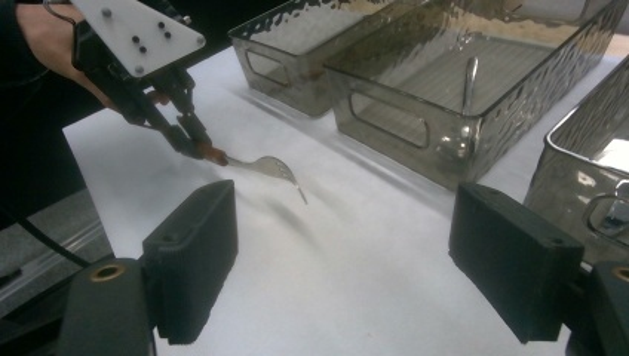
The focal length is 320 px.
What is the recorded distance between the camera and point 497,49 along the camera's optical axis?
390mm

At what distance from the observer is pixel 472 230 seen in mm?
89

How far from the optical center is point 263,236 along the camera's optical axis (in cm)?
26.6

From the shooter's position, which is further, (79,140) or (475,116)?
(79,140)

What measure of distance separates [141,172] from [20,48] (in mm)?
148

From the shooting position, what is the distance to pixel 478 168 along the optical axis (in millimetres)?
247

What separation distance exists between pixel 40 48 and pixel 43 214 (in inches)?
54.04

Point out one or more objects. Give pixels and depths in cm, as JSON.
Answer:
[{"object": "fork", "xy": [269, 168], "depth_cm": 30.8}]

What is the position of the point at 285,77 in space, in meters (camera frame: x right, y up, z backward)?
(-0.032, 0.113, -0.362)

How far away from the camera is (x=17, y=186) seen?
117.1 cm

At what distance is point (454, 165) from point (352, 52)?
0.486 feet

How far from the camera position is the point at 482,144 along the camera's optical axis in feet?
0.744

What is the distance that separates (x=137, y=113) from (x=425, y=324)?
0.273m

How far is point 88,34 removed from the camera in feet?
0.748

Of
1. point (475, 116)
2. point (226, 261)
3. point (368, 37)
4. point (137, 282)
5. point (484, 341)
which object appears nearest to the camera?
point (137, 282)

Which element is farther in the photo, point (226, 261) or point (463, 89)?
point (463, 89)

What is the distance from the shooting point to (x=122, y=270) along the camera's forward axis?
0.200 feet

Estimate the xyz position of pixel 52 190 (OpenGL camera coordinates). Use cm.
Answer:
(-101.5, -4.8, -124.2)
